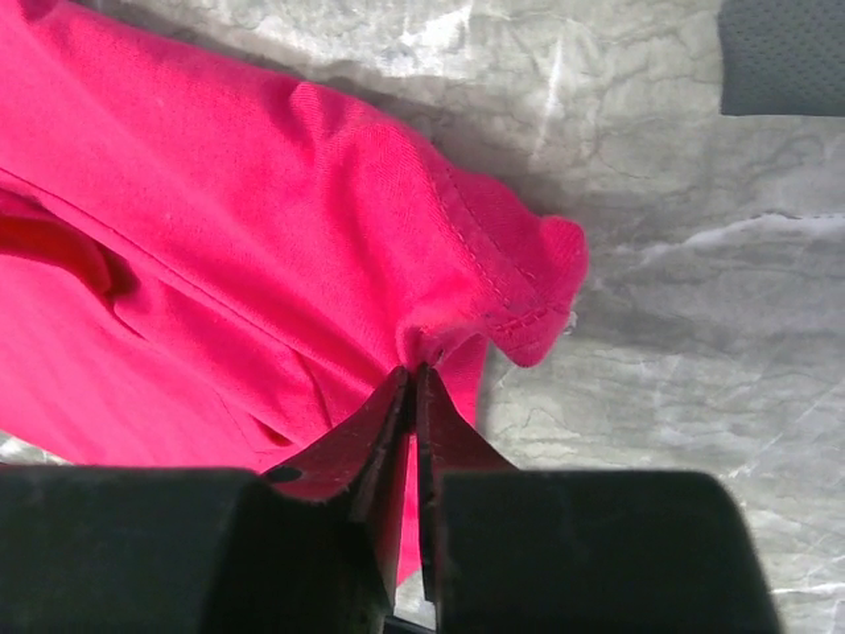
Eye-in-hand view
To line up with the dark grey cloth at (x=782, y=45), the gripper must shift right.
To line up with the red cloth at (x=233, y=243), the gripper must shift left.
